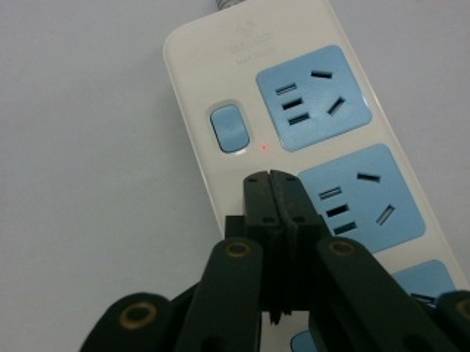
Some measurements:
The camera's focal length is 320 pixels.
breadth of the blue switch seen at column 229, row 128 (cm) = 1.2
the small red light seen at column 263, row 148 to the blue switch seen at column 229, row 128 dist (cm) = 1.5
